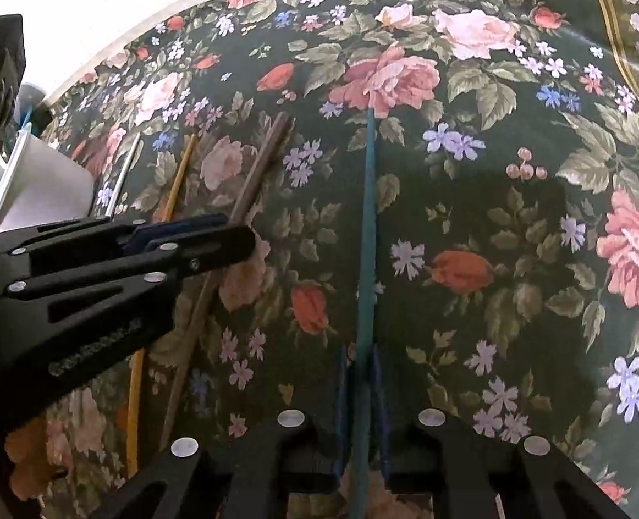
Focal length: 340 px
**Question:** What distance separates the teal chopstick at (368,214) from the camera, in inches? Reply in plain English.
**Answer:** Measured from the camera, the teal chopstick at (368,214) is 5.5 in away.

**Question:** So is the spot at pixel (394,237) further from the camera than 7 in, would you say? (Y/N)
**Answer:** N

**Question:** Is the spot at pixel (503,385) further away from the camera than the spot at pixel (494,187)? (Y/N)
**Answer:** N

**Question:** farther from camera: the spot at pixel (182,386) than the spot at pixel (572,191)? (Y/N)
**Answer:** Y

